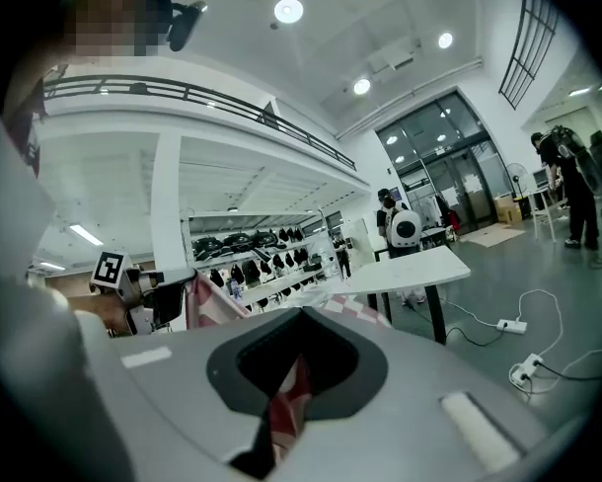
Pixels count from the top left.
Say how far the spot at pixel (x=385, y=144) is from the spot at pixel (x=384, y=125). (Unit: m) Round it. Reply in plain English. In the real scene, the spot at pixel (x=385, y=144) and the spot at pixel (x=384, y=125) are separated by 0.7 m, point to point.
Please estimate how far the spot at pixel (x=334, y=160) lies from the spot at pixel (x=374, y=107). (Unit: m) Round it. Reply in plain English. The 3D distance between the spot at pixel (x=334, y=160) and the spot at pixel (x=374, y=107) comes to 3.5 m.
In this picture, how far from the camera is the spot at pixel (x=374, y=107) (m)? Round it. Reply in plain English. The z-distance from the camera to the spot at pixel (x=374, y=107) is 3.8 m.
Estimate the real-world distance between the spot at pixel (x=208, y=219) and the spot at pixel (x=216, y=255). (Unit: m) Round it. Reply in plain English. Going straight from the spot at pixel (x=208, y=219) to the spot at pixel (x=216, y=255) covers 0.4 m.
